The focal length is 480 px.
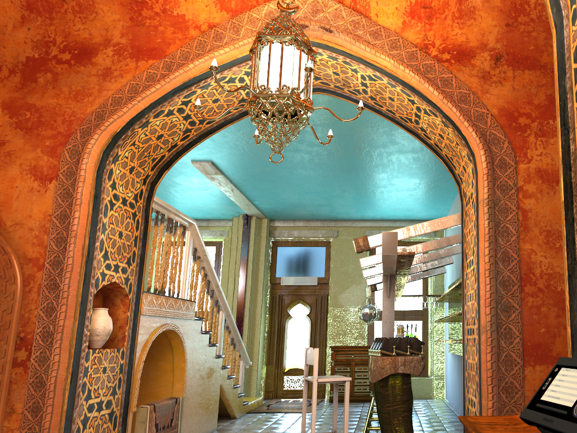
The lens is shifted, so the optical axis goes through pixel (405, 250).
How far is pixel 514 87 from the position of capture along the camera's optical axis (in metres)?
4.70

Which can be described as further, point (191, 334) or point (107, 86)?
point (191, 334)

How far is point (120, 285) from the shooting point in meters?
4.90

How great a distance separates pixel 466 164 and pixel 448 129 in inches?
15.7

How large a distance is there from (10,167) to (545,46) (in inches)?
203

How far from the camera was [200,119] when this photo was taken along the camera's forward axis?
209 inches

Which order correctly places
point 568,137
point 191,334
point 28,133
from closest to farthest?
1. point 568,137
2. point 28,133
3. point 191,334

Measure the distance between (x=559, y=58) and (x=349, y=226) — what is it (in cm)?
1017

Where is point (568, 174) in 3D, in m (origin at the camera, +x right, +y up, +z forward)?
(0.77, 0.36, 2.26)

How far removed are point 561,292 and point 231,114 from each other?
4.15 m

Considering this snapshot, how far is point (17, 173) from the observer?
14.4 feet

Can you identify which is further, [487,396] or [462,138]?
[462,138]

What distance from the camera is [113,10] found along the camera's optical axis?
461 centimetres

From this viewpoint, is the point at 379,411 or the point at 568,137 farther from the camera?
the point at 379,411

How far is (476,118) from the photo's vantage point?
15.1ft

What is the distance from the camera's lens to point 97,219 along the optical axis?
449 cm

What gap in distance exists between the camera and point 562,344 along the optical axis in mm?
4260

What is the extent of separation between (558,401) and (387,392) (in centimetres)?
404

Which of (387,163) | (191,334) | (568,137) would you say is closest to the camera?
(568,137)

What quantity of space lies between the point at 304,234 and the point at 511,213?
853cm

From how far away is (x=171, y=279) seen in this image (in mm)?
6282

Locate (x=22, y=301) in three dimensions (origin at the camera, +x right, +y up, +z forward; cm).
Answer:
(-332, -44, 419)

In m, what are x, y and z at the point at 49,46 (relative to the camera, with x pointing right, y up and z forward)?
(-3.43, 1.96, 4.61)
